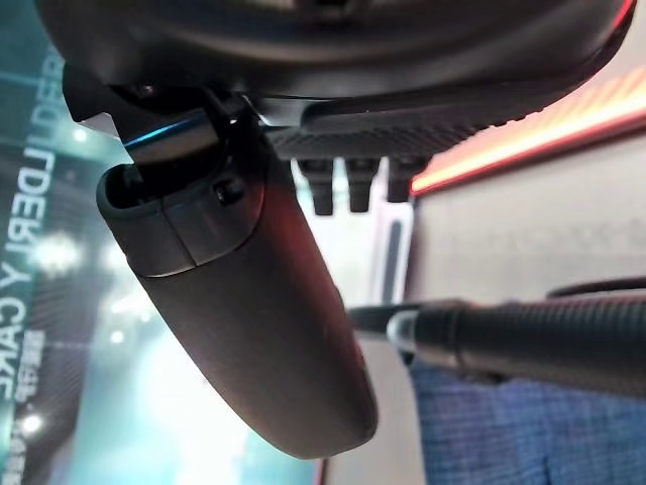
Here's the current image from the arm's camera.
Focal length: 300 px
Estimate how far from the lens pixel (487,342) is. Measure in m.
0.138 m
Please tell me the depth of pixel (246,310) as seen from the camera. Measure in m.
0.064 m
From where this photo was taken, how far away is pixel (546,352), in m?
0.114 m
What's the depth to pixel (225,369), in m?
0.070 m
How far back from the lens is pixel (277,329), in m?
0.067 m
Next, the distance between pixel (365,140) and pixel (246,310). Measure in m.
0.047 m
